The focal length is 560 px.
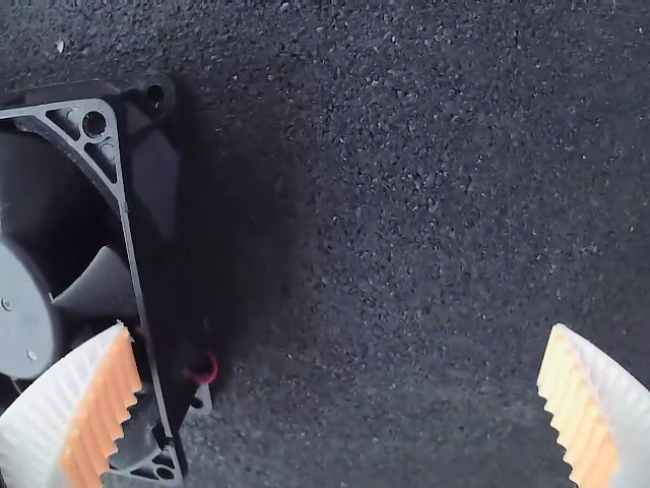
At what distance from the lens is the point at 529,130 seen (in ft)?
0.357

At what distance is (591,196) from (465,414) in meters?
0.068

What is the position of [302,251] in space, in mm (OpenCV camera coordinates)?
(-7, -1, 127)

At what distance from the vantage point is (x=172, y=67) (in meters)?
0.110

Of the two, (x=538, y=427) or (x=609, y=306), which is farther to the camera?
(x=538, y=427)

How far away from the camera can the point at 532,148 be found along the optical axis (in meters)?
0.110

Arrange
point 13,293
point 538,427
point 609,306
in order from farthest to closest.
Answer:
point 538,427
point 609,306
point 13,293

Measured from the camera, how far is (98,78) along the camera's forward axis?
0.365ft

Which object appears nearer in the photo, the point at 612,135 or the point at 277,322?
the point at 612,135

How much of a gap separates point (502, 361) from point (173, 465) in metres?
0.085

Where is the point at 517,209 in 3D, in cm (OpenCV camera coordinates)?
(4.0, -1.0, 11.7)

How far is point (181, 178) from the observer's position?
118 mm

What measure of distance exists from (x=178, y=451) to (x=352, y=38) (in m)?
0.098

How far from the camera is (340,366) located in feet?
0.460

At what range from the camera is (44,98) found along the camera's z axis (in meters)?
0.089

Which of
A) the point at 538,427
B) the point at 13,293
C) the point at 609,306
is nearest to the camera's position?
the point at 13,293

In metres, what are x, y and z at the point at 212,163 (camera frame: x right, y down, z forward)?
(-0.026, -0.020, 0.119)

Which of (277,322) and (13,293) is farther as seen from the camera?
(277,322)

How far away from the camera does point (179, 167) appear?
0.382ft

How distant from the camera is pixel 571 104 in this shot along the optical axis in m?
0.105

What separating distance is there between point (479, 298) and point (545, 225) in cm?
2.4

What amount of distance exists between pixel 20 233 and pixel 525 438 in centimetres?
14.3

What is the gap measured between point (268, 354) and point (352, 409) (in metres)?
0.028
